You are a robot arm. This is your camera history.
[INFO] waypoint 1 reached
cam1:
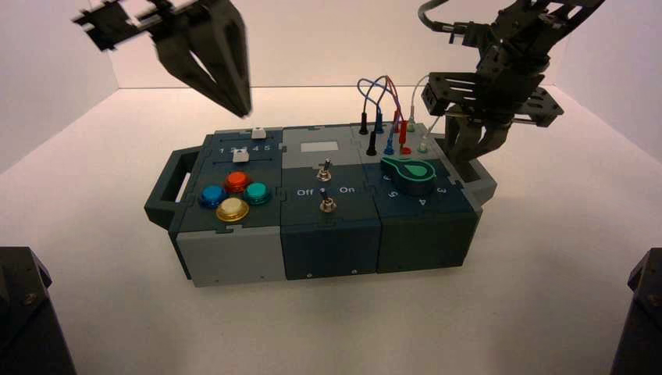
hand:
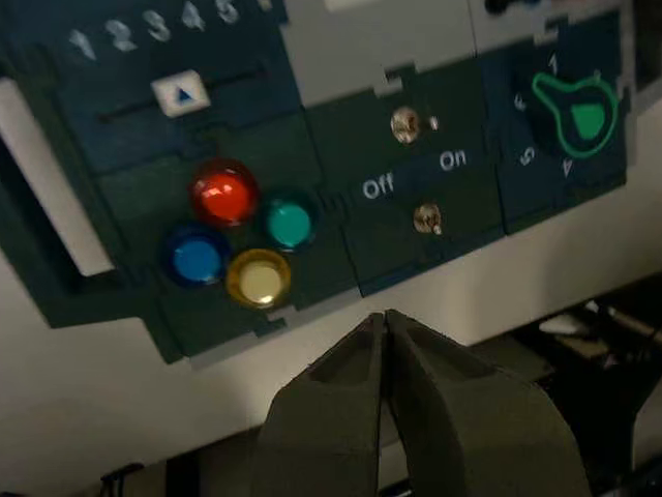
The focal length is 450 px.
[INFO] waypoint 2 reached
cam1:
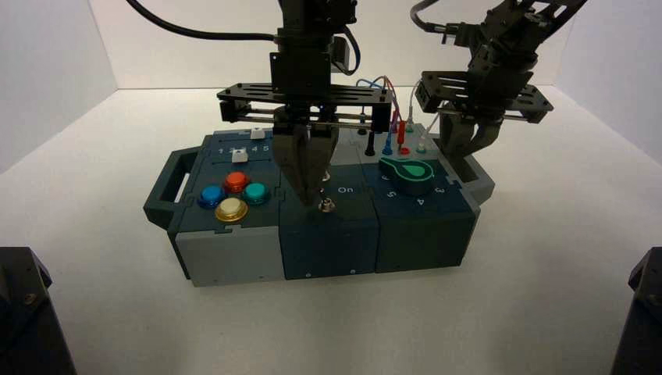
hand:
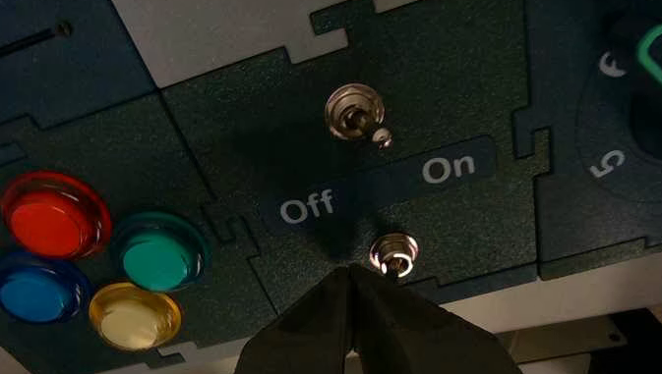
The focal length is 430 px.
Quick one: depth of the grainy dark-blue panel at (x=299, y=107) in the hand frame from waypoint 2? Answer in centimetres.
Depth: 12.2 cm.
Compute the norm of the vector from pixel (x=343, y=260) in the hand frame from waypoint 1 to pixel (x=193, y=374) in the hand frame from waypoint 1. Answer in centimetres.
That's roughly 16.4 cm.
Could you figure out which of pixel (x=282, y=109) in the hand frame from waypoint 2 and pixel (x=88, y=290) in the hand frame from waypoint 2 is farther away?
The more distant is pixel (x=88, y=290) in the hand frame from waypoint 2.
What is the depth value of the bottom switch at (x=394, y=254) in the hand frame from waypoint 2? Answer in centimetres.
About 14.4 cm.
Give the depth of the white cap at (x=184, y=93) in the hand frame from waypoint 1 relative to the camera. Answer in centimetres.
About 19.3 cm from the camera.
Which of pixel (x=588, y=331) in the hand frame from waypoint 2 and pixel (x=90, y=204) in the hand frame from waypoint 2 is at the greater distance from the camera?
The farther one is pixel (x=588, y=331) in the hand frame from waypoint 2.
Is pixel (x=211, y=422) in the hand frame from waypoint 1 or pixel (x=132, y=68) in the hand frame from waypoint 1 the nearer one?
Looks like pixel (x=132, y=68) in the hand frame from waypoint 1.
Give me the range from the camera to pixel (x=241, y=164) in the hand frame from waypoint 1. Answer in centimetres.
About 21.7 cm.
